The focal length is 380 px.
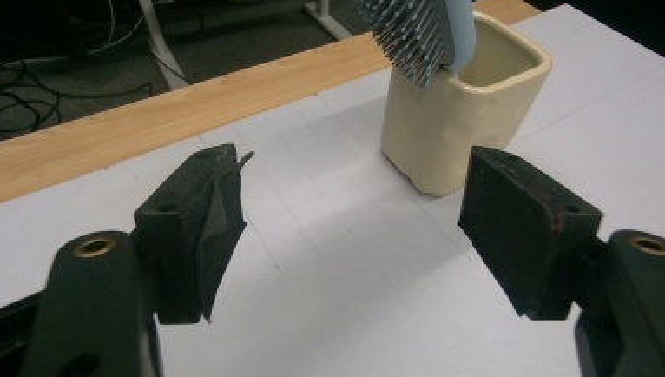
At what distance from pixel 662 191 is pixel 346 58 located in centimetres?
33.9

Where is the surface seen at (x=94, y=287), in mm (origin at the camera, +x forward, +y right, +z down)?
(62, -39, 16)

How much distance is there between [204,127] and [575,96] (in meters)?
0.387

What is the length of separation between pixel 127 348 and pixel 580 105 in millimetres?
457

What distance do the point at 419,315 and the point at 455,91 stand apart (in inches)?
5.65

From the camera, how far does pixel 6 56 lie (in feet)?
4.727

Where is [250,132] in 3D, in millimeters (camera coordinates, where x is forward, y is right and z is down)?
(344, -74, -50)

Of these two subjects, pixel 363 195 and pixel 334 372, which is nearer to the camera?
pixel 334 372

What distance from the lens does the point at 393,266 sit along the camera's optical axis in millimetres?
267

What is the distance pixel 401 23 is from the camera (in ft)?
0.645

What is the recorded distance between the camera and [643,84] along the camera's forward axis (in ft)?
1.368

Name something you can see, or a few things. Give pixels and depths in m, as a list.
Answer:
- cup (459, 115): 0.233 m

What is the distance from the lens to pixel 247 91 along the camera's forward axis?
41.0cm

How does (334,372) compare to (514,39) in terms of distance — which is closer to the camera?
(334,372)

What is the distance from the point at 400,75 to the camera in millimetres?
261

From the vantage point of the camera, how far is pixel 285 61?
0.447 m

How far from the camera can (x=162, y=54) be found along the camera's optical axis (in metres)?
1.468

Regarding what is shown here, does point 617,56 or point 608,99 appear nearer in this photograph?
point 608,99
